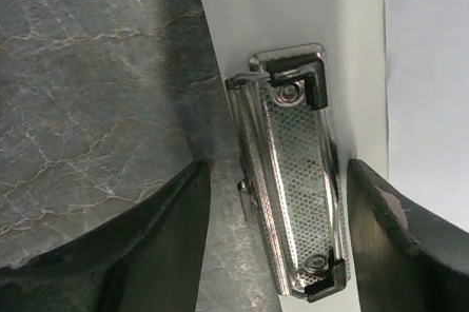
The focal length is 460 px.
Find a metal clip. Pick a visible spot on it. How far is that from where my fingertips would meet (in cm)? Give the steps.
Where the fingertips would meet: pixel (276, 170), depth ≈ 14.9 cm
Metal clip: pixel (289, 188), depth ≈ 14.7 cm
Forward = object depth − fingertip depth = 14.7 − 14.9 = -0.2 cm
Right of the fingertips ≈ 0.4 cm
Down from the fingertips ≈ 0.6 cm
Distance = √(forward² + right² + down²) = √((-0.2)² + 0.4² + 0.6²) = 0.7 cm
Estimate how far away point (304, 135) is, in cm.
14.0
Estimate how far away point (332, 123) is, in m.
0.142
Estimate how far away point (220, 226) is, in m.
0.165
